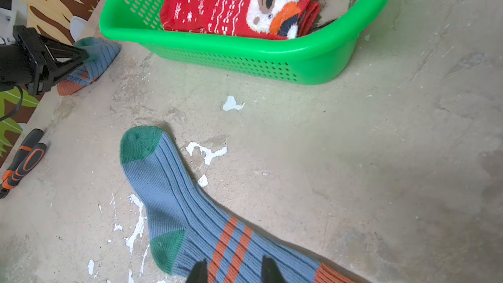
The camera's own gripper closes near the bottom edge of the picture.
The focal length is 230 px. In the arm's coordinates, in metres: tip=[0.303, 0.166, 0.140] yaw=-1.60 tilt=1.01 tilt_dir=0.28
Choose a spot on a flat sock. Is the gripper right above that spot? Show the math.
Flat sock: pixel (189, 207)
Going straight down, the gripper lands at: (298, 272)
Gap right in the image ≈ -0.115 m
Gap up in the image ≈ 0.060 m
Image right, in the arm's axes = (cos(yaw), sin(yaw)) = (cos(-1.60), sin(-1.60)) = (-0.029, -1.000)
Image up, in the arm's axes = (-sin(yaw), cos(yaw)) = (1.000, -0.029)
Move = gap right × image right + gap up × image up = -0.115 × (-0.029, -1.000) + 0.060 × (1.000, -0.029) = (0.063, 0.113) m
Goal = tip + move = (0.303, 0.166) + (0.063, 0.113) = (0.366, 0.279) m
Length of the move = √(0.063² + 0.113²) = 0.129 m
Lined up (within 0.02 m)? 0.129 ≥ 0.02, so no
